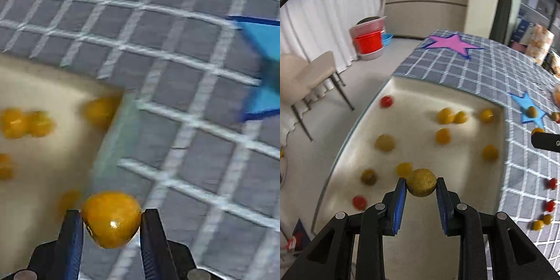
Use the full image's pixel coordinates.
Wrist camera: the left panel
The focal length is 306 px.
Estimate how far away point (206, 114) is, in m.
0.196
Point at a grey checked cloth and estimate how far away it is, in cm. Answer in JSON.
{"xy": [217, 201], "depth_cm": 17.8}
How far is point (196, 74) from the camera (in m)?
0.207
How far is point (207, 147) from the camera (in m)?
0.190
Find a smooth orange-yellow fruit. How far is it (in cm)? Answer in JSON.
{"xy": [111, 217], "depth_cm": 11.3}
